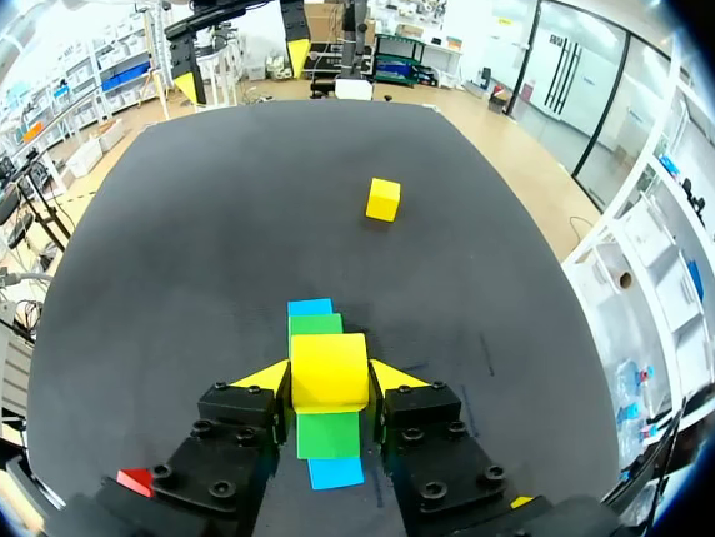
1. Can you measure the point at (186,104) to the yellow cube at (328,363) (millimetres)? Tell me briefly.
Just about 3613 mm.
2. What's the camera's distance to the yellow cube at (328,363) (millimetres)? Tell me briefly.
97 mm from the camera.
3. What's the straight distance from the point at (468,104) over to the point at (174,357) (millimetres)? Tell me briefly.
The distance is about 4268 mm.
